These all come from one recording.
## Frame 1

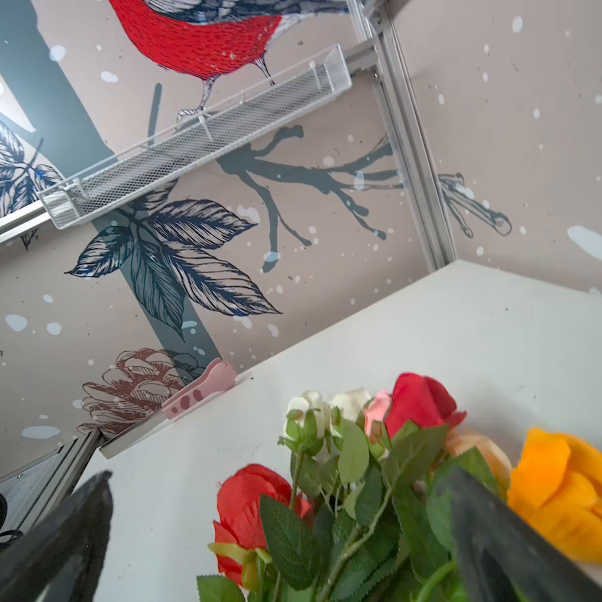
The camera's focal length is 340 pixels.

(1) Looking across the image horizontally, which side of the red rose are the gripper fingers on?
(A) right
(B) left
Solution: B
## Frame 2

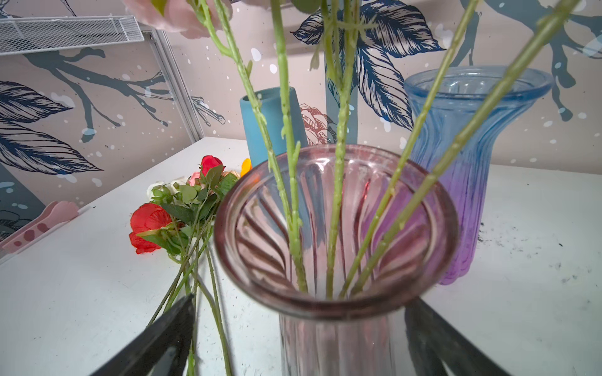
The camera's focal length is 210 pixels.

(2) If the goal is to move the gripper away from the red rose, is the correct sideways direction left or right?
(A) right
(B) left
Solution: A
